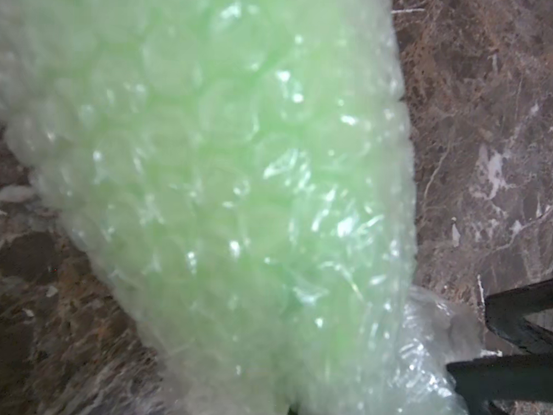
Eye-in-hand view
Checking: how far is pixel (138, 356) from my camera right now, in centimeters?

13.5

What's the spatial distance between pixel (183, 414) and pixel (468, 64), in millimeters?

214

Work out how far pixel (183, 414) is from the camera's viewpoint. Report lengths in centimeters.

13.6

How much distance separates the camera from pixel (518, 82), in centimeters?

21.4

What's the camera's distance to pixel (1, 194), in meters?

0.128

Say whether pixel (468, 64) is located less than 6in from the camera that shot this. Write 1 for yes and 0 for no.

0

